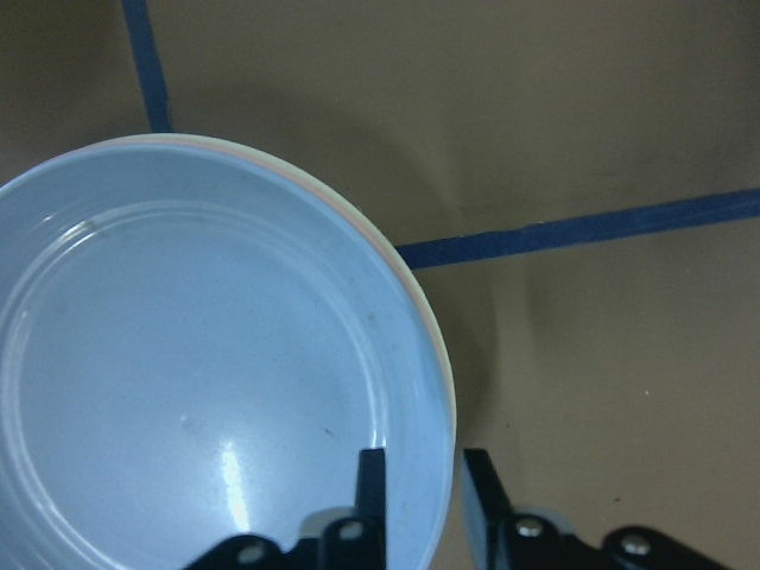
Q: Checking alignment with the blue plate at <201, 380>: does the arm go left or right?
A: left
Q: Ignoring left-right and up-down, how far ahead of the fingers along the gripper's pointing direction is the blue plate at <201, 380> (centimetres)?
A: 5.5
